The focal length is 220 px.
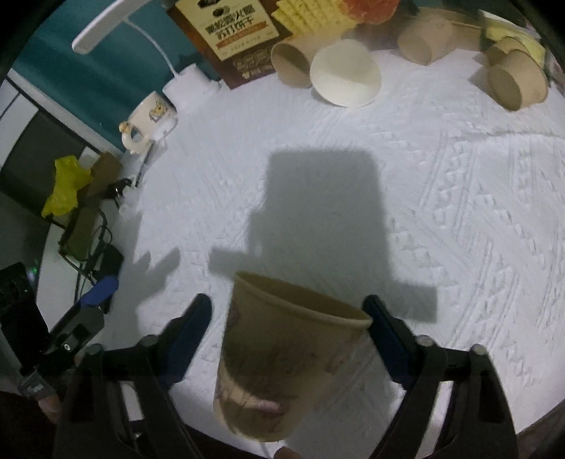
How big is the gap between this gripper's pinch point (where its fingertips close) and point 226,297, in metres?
0.066

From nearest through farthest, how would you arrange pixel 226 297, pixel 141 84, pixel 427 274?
pixel 427 274, pixel 226 297, pixel 141 84

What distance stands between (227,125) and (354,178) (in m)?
0.205

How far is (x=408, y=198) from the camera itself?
0.137 metres

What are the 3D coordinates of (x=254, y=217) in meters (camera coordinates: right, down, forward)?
(-0.027, -0.017, 0.187)

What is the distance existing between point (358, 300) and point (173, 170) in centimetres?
30.1

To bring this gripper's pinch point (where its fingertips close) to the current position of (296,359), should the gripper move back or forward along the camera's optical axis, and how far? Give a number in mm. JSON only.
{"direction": "back", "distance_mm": 54}

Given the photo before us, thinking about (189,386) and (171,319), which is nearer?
(189,386)

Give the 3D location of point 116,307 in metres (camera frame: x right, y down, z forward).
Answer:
(-0.256, 0.107, 0.240)

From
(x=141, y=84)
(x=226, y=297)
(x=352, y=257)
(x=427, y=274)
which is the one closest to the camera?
(x=427, y=274)

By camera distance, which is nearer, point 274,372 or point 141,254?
point 274,372

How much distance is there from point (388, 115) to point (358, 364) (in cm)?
21.2

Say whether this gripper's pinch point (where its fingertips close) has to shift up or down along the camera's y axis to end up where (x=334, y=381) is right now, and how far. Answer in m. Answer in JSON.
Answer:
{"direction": "down", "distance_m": 0.057}

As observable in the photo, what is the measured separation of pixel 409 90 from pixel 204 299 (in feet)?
0.892

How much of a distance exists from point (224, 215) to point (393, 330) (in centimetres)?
17.5

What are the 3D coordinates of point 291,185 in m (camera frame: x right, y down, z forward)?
(0.005, -0.044, 0.183)

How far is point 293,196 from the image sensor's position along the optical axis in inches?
7.01

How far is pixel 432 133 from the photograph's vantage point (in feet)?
0.470

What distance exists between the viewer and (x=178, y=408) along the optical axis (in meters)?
0.146

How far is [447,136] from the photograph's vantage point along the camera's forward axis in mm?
136

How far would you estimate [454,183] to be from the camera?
0.404ft

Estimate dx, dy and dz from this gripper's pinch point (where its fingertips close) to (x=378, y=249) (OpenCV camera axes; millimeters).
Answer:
(61, -28, 6)

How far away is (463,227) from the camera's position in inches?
4.41

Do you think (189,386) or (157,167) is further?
(157,167)

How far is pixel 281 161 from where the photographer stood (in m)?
0.199

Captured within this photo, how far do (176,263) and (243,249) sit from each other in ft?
0.289

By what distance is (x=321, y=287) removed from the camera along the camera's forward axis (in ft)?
0.467
